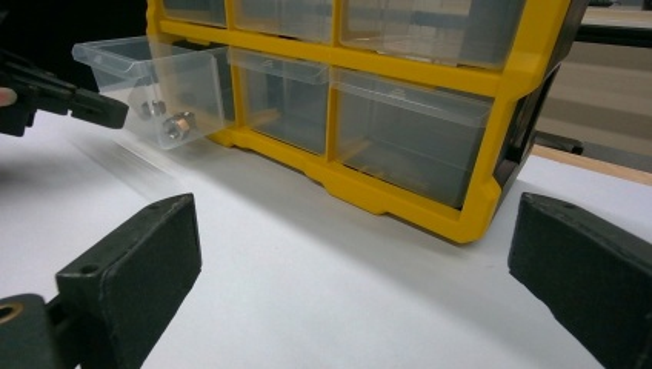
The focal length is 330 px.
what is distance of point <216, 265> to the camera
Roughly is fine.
Around 22 centimeters

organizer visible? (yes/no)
Yes

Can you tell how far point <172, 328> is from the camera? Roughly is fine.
Around 18 centimeters

